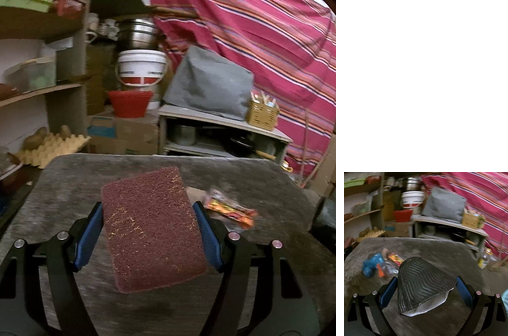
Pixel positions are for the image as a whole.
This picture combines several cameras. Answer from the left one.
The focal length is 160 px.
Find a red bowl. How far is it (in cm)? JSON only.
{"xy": [130, 103], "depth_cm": 69.1}
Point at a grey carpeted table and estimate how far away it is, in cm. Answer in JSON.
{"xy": [86, 181], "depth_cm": 32.4}
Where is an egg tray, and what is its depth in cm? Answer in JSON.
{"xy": [52, 153], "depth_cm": 56.7}
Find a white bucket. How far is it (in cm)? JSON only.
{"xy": [141, 67], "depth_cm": 77.0}
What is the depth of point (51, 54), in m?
0.49
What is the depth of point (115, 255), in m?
0.09
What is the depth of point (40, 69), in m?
0.39
